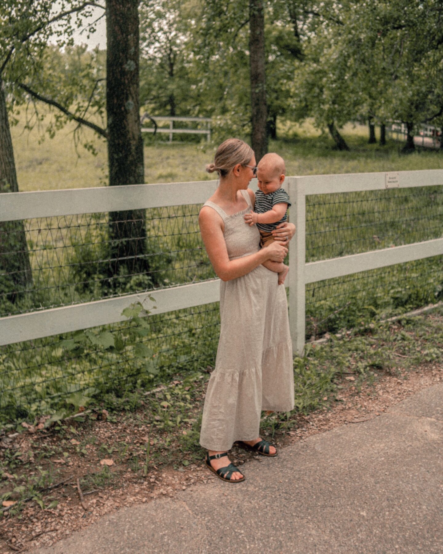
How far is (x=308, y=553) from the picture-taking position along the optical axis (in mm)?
2725

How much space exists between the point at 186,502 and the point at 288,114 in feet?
80.2

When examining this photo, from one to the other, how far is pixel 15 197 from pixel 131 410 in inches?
67.0

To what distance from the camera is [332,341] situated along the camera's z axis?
18.0 ft

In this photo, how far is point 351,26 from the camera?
11227 millimetres

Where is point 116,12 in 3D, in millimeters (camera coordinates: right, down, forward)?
(-1039, -2611, 5691)

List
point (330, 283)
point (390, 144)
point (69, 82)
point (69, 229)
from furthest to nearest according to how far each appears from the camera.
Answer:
point (390, 144) > point (69, 82) > point (330, 283) > point (69, 229)

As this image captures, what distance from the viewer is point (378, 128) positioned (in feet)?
125

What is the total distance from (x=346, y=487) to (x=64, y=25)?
6.26 m

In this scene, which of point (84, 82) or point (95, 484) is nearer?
point (95, 484)

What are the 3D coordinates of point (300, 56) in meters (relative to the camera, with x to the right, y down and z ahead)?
(3.30, -9.19, 24.06)

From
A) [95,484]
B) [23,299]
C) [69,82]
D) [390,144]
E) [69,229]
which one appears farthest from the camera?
[390,144]

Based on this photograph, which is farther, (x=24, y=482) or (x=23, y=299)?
(x=23, y=299)

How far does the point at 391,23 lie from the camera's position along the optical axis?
34.4 ft

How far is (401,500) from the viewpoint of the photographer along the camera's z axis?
3129mm

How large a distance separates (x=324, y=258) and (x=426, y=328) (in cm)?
128

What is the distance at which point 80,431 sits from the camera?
3.92m

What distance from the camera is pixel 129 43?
5812mm

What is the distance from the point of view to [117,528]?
2910 millimetres

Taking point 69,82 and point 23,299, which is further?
point 69,82

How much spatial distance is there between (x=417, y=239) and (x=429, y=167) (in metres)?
12.2

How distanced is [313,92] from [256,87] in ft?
28.9

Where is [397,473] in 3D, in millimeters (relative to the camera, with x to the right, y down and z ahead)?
(1040, 1157, 3400)
